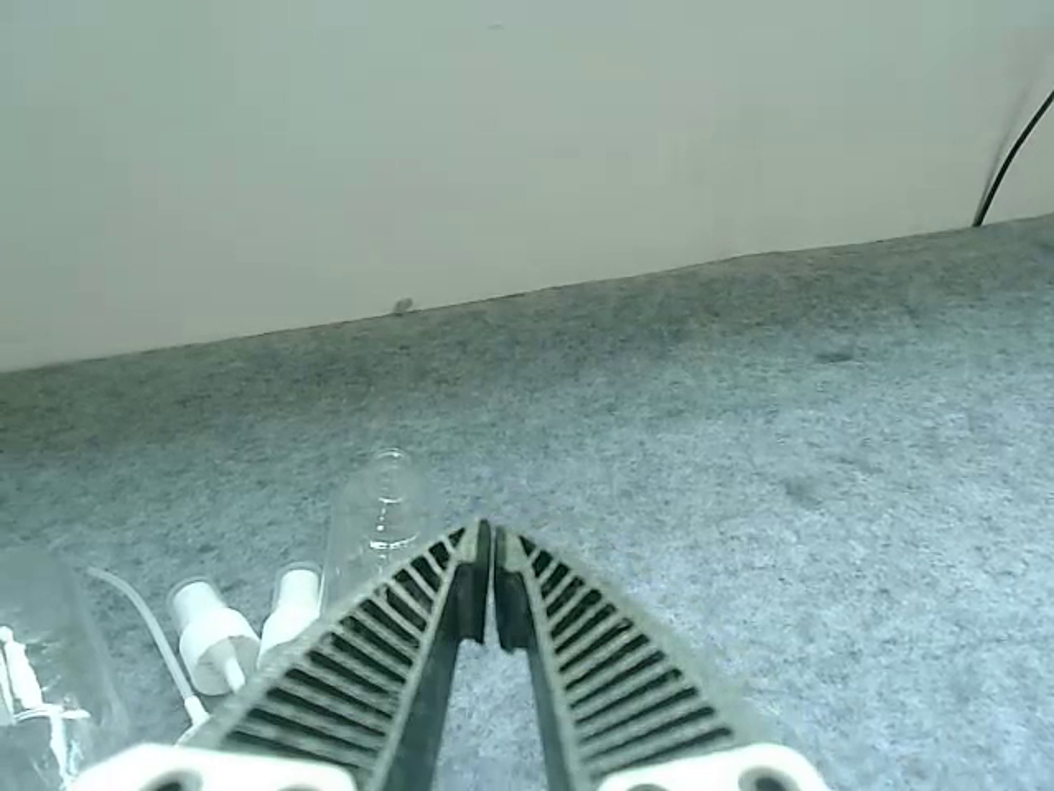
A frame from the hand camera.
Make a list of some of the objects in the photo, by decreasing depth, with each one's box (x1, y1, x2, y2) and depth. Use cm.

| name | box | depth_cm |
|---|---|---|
| clear plastic bottle | [323, 448, 433, 603] | 31.1 |
| white spray nozzle | [257, 564, 321, 666] | 25.3 |
| white spray nozzle | [171, 580, 260, 695] | 23.7 |
| clear plastic bottle | [0, 549, 127, 791] | 23.6 |

